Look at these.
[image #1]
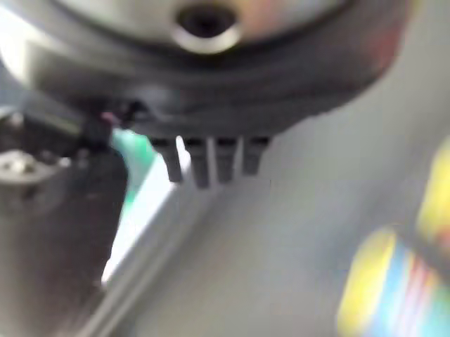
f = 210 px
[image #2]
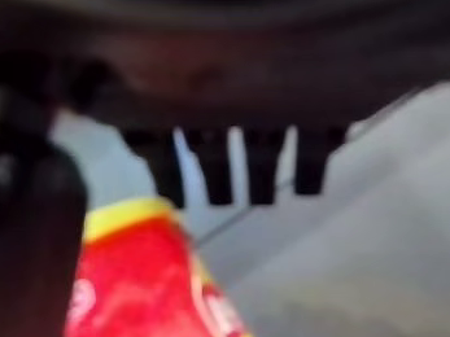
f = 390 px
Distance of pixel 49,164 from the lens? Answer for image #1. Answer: ~6.3 centimeters
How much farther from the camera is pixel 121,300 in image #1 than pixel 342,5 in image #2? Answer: 31.0 centimeters
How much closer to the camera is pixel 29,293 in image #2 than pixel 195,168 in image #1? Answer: 3.5 centimeters
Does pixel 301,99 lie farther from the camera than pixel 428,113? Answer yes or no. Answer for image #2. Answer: no
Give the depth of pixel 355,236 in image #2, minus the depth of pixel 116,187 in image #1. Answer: 19.0 centimeters
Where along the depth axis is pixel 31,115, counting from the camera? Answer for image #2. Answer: ~6.9 centimeters
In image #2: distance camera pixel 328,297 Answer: ~26.9 centimeters
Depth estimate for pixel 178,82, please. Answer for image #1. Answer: ~5.0 centimeters
